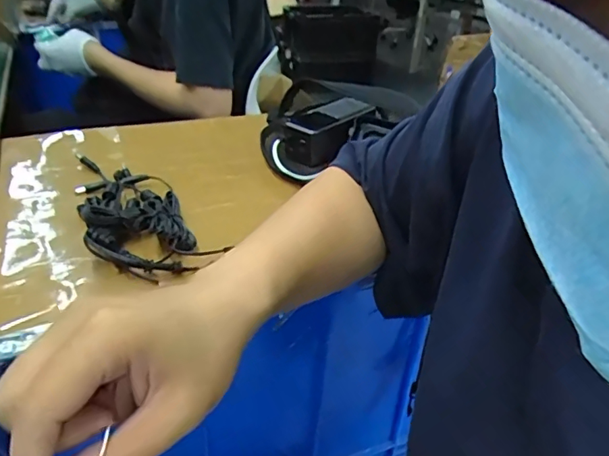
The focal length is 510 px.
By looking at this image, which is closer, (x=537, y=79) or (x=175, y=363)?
(x=537, y=79)

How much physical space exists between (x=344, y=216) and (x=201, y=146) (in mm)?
346

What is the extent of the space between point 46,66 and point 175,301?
3.008 feet

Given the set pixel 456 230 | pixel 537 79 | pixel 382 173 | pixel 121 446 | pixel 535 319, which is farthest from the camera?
pixel 382 173

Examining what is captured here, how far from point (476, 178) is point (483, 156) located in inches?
0.53

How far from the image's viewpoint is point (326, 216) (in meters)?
0.380

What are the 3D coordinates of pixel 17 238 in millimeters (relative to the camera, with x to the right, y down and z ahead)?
(-264, 10, 465)

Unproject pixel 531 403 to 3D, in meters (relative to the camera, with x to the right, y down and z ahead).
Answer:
(0.112, 0.087, 0.250)

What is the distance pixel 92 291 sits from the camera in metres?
0.420

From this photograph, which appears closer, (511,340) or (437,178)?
(511,340)

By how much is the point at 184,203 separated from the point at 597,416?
0.418 m

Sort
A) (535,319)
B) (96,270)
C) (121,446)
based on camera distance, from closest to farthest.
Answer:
(121,446) < (535,319) < (96,270)

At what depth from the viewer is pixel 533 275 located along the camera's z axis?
247mm

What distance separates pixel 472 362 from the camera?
0.954 feet

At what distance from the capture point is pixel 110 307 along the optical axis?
0.218m

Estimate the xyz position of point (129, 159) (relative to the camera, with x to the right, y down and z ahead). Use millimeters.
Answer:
(-217, -85, 629)

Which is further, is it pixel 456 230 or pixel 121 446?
pixel 456 230

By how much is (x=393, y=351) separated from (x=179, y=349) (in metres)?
0.446

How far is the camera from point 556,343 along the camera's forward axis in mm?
234

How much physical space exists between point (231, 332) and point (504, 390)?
0.146 metres

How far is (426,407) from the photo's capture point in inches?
13.07

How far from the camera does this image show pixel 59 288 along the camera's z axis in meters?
0.411

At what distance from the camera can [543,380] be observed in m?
0.243
